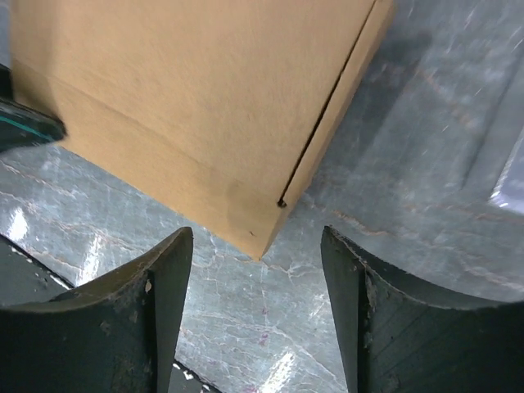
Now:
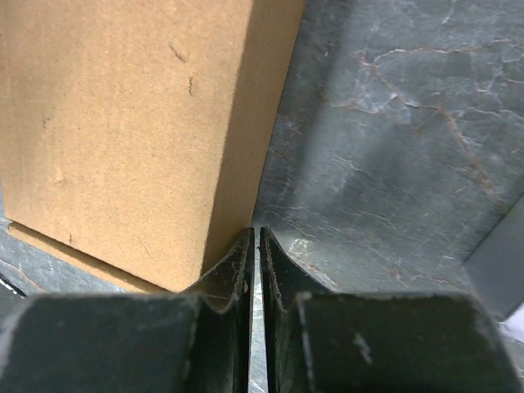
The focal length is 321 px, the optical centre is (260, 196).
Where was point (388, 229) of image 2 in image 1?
[398, 169]
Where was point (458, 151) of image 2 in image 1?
[438, 98]
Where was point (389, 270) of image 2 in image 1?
[405, 205]
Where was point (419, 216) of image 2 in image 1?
[420, 154]
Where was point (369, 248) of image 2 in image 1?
[386, 188]
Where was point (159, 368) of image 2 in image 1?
on the gripper
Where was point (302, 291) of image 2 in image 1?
on the gripper
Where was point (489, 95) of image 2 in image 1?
[450, 55]
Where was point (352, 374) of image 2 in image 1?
on the gripper
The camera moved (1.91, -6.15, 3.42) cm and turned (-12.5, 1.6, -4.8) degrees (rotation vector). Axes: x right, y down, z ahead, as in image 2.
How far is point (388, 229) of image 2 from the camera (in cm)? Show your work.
In image 1: (398, 169)
Lens distortion: small
Without the rotation = (398, 169) rotated by (12.5, -1.6, 4.8) degrees = (397, 109)
Parallax in y = 109 − 229 = -120 px
Pixels from centre = 109 − 196 = -87 px
Depth = (focal length × move down − pixels from centre × move ahead) ÷ parallax = (321 × (-6.15) − (-87) × 3.42) ÷ (-120) = (-1974.15 − (-297.54)) ÷ (-120) = -1676.61 ÷ (-120) = 14.0 cm
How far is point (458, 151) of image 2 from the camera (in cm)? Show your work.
In image 1: (438, 98)
Lens distortion: small
Without the rotation = (438, 98) rotated by (12.5, -1.6, 4.8) degrees = (453, 34)
Parallax in y = 34 − 151 = -117 px
Pixels from centre = 34 − 196 = -162 px
Depth = (focal length × move down − pixels from centre × move ahead) ÷ parallax = (321 × (-6.15) − (-162) × 3.42) ÷ (-117) = (-1974.15 − (-554.04)) ÷ (-117) = -1420.11 ÷ (-117) = 12.1 cm
